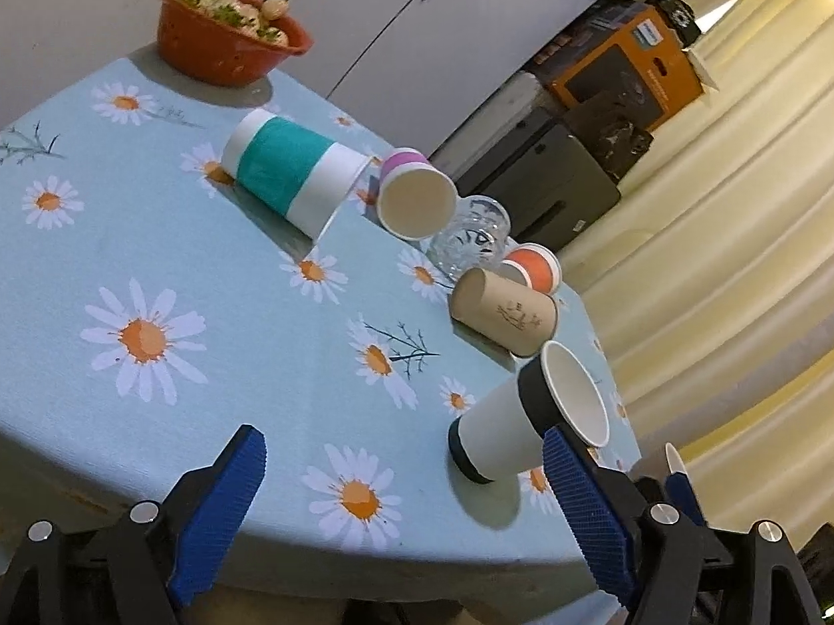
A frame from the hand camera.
Prompt: Given that the teal-banded white paper cup near (x=284, y=163) won't move, must the pink cup near (x=417, y=196) go left or right to reach it?
Response: left

Prompt: In terms of width, is the brown cup near (x=510, y=313) smaller than 4 cm? (Y/N)
Response: N

Prompt: The teal-banded white paper cup near (x=284, y=163) won't move. To reach it, does the brown cup near (x=510, y=313) go up or down in the image?
Response: up

